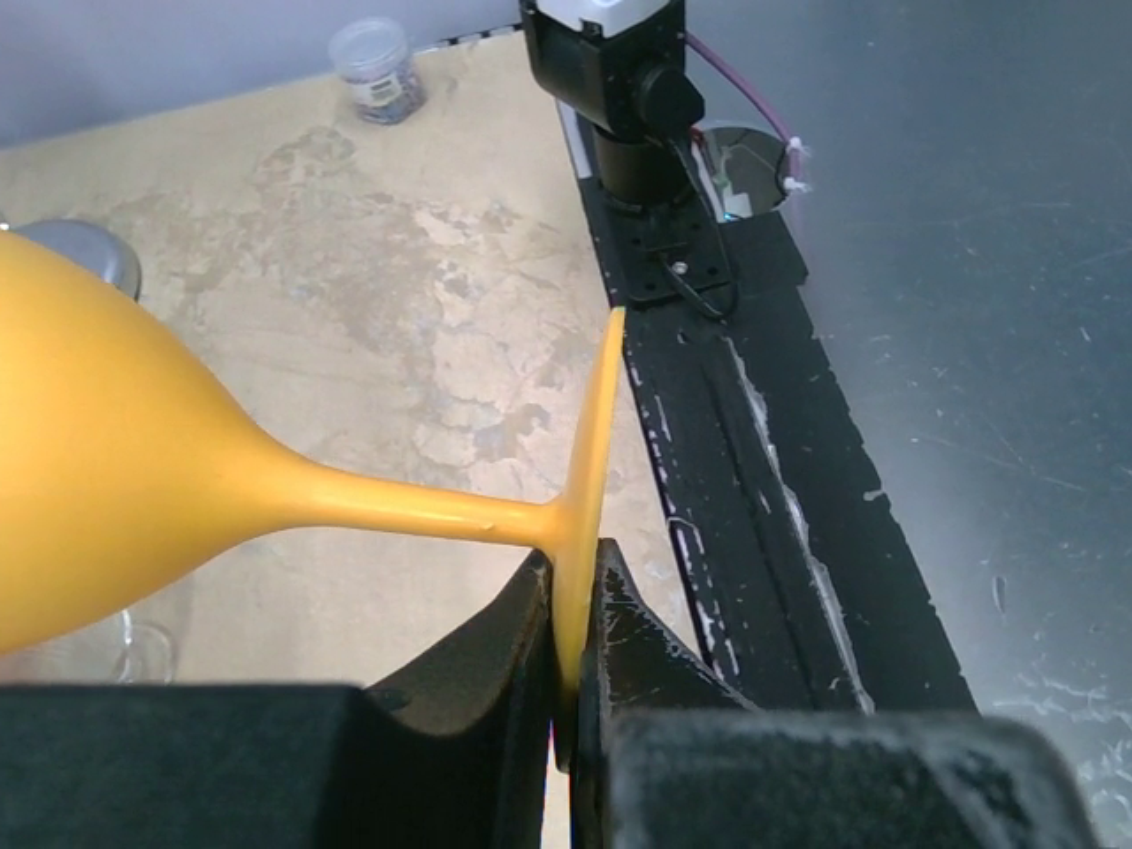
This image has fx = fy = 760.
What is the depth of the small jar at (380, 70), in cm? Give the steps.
Actual size ≈ 5.4 cm
Edges: (348, 87), (411, 55)
Size in the image = sqrt((411 - 348)^2 + (87 - 55)^2) = 71 px
Depth = focal length * actual size / size in the image = 760 * 5.4 / 71 = 57.8 cm
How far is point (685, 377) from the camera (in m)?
0.45
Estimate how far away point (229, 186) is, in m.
0.59
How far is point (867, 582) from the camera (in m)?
0.37
